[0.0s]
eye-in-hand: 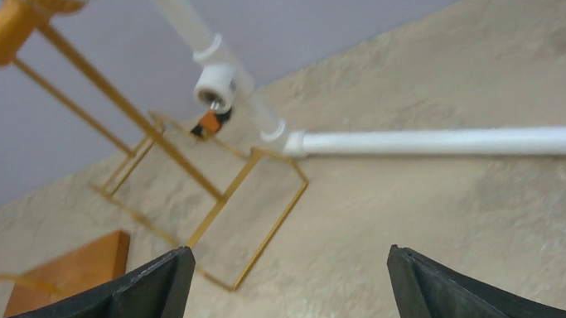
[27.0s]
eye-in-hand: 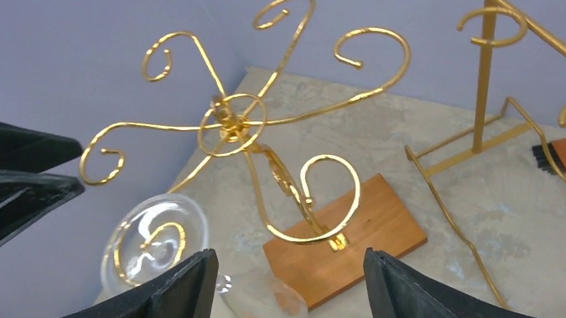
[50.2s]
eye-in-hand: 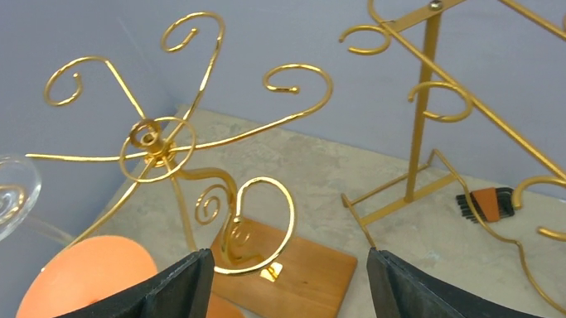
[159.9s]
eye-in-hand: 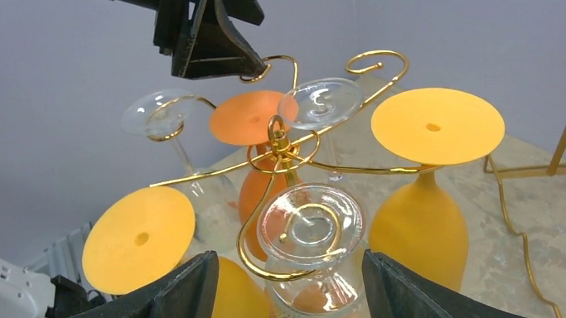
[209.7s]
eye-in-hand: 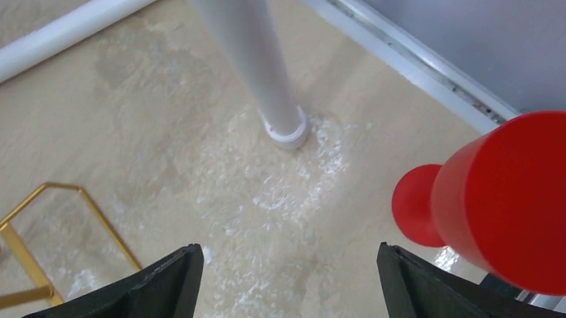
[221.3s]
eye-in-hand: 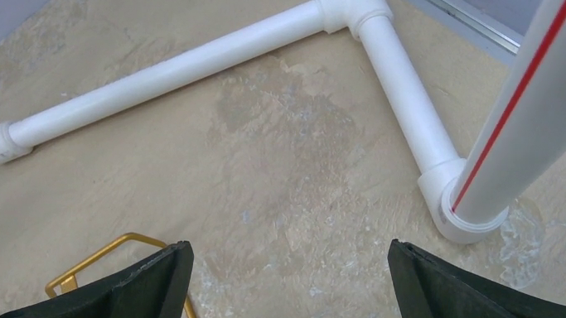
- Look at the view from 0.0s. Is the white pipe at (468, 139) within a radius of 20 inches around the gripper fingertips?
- Yes.
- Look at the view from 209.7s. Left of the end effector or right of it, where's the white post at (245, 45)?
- Left, I think.
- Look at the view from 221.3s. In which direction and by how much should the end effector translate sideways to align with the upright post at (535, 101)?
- Around 2.4 inches right.
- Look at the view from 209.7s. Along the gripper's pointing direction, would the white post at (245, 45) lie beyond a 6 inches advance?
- No.
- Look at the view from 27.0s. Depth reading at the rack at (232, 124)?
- It's roughly 10.3 inches from the lens.
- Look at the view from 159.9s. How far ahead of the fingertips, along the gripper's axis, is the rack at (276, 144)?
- I'd say 5.3 inches.
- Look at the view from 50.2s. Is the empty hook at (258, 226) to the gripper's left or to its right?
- Looks like left.
